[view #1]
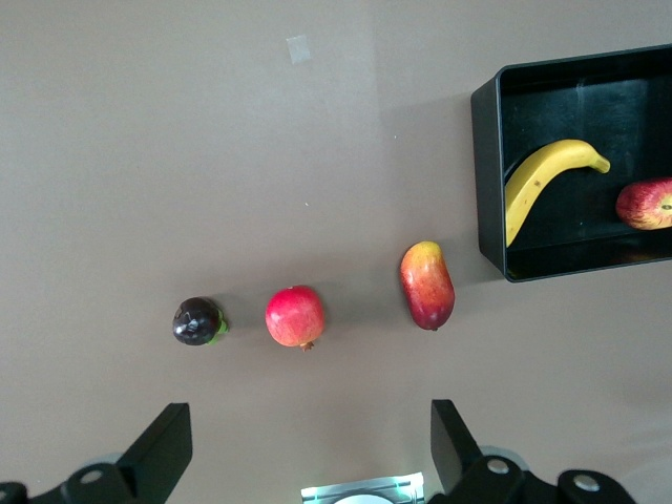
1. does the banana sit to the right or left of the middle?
right
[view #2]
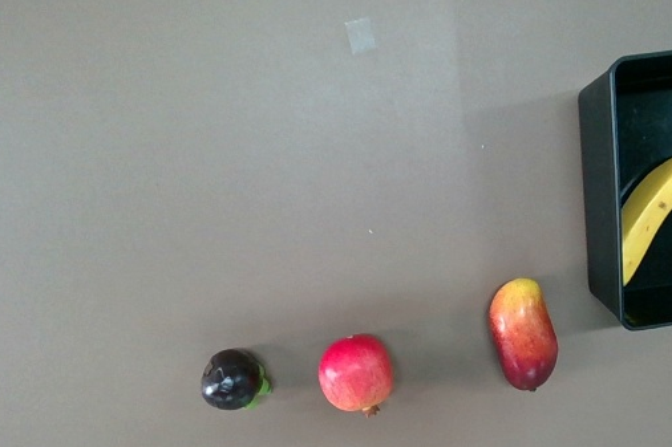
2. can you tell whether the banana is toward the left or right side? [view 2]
right
